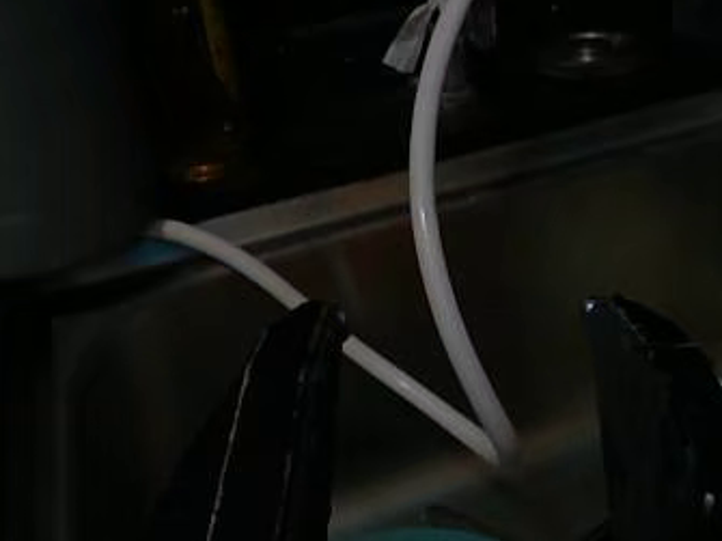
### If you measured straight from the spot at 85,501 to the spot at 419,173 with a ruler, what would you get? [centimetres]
Around 18.4 cm

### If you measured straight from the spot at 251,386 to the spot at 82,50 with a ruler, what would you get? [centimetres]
Around 32.5 cm

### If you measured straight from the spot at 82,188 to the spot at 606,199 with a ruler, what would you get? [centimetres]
Around 29.2 cm

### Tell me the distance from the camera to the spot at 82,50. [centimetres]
Around 37.5 cm

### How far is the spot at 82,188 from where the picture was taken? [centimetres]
Around 39.4 cm

